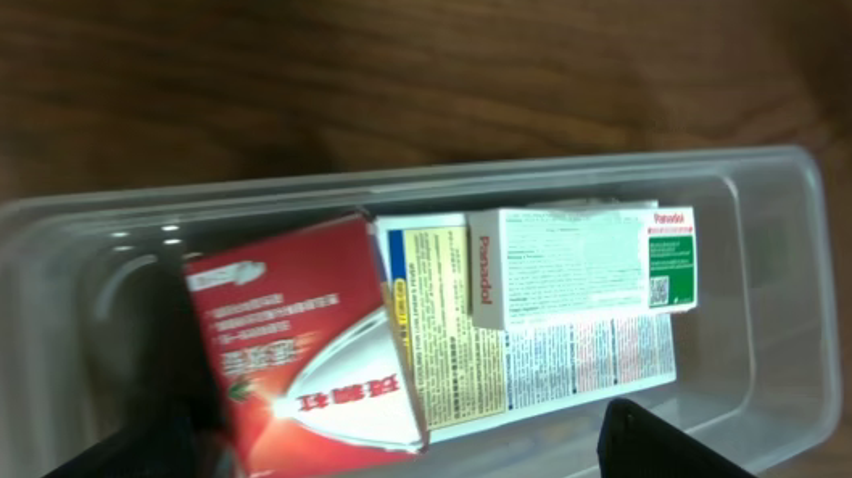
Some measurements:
the red box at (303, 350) left/right from fingers = Left by 2.7 cm
fingertip distance (the container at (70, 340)) = 16.2 cm
forward reach from the gripper tips to the red box = 7.6 cm
